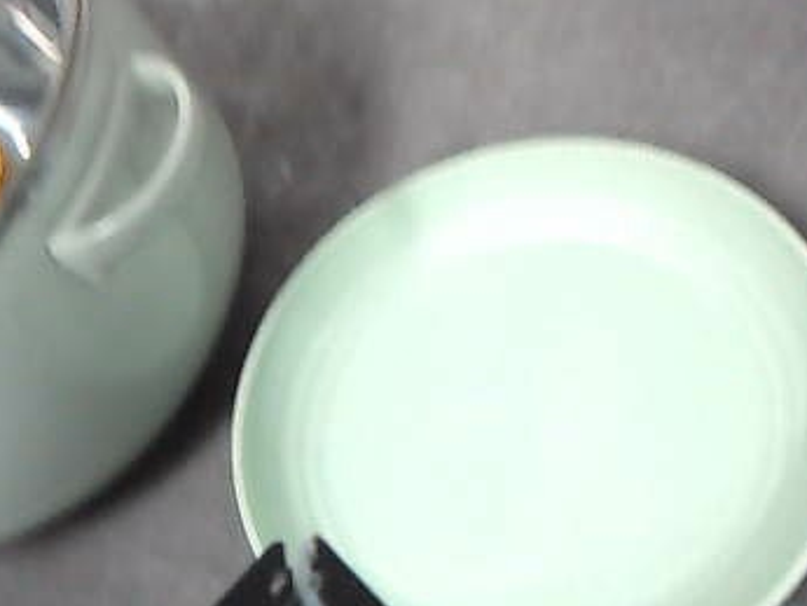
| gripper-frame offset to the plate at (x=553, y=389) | 8.8 cm to the right, then 6.7 cm down, then 22.1 cm forward. |
